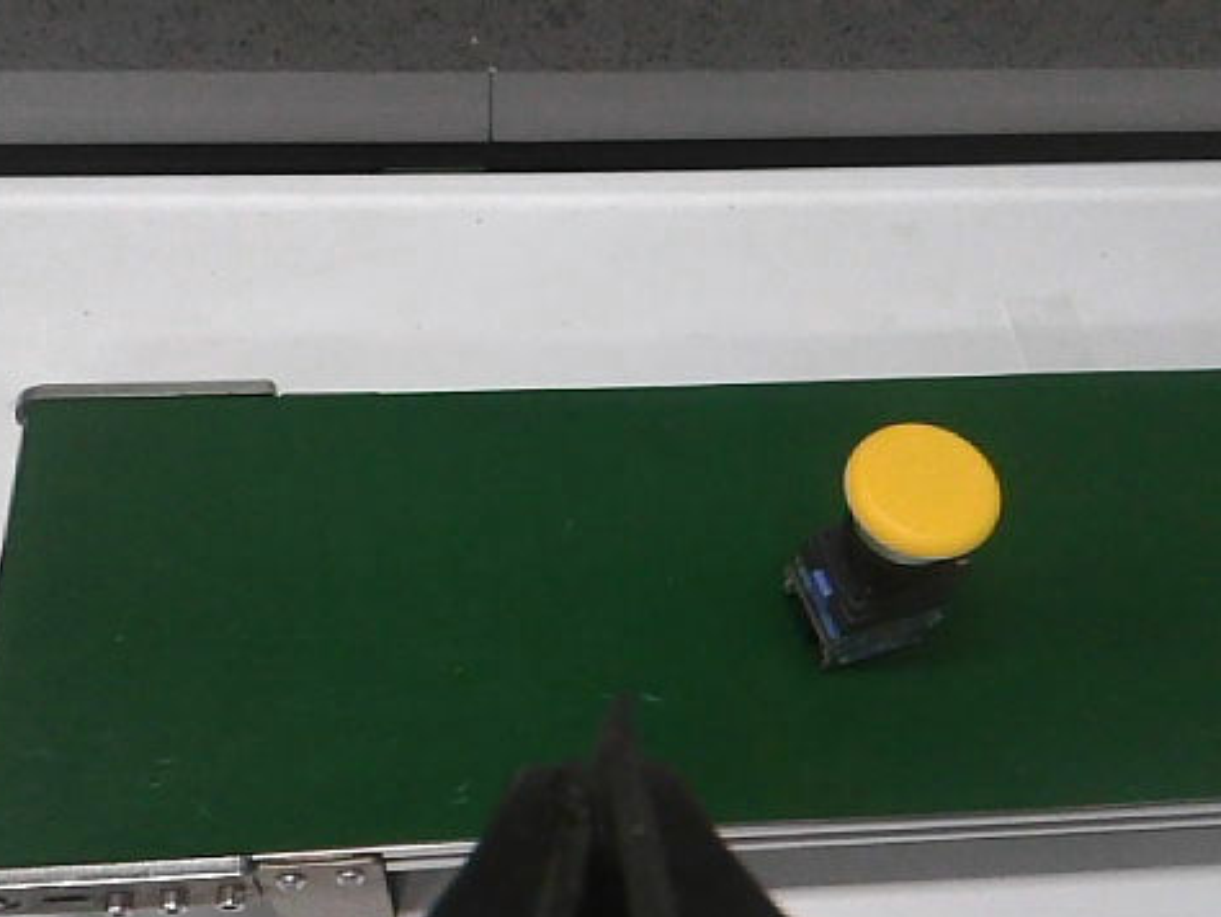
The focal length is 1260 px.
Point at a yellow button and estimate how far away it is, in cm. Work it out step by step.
Position in the image: (923, 490)
Edge pixels: (846, 491), (998, 491)
Size in the image = 998 - 846 = 152 px
Actual size ≈ 3.8 cm
Depth = focal length × actual size / size in the image = 1260 × 3.8 / 152 = 31.5 cm
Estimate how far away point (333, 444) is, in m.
0.396
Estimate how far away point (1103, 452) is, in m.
0.411
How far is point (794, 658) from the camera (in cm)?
36.8
